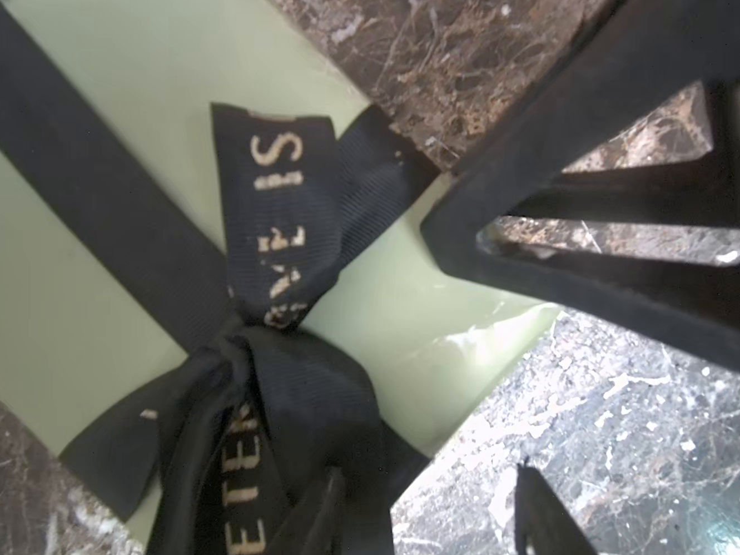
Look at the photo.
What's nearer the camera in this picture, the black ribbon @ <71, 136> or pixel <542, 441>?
The black ribbon @ <71, 136>

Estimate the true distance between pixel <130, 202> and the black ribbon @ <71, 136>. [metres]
0.022 metres

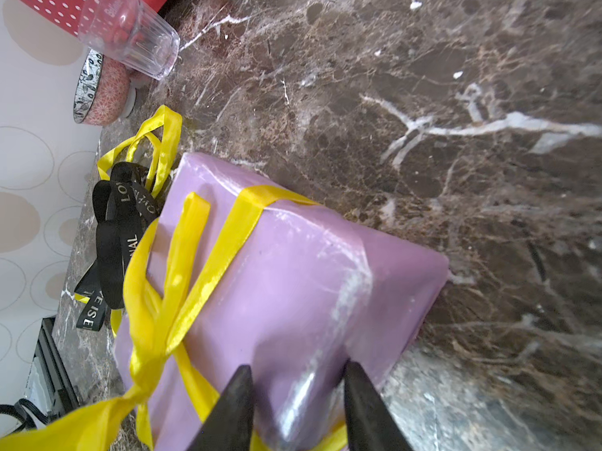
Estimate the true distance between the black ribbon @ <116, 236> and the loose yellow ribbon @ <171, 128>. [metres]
0.141 metres

